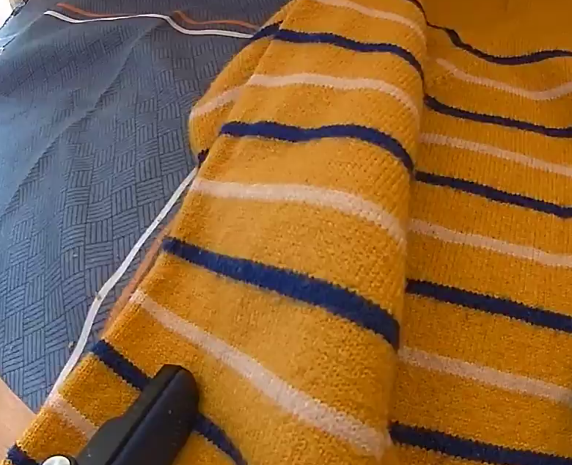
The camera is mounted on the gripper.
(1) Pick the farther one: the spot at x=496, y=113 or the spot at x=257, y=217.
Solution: The spot at x=496, y=113
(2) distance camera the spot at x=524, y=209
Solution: 0.127 m
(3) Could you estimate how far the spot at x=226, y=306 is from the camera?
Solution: 0.108 m
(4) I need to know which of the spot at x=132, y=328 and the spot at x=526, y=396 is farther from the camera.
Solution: The spot at x=132, y=328
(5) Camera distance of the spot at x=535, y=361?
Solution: 0.098 m
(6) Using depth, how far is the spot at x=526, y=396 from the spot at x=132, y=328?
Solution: 0.106 m
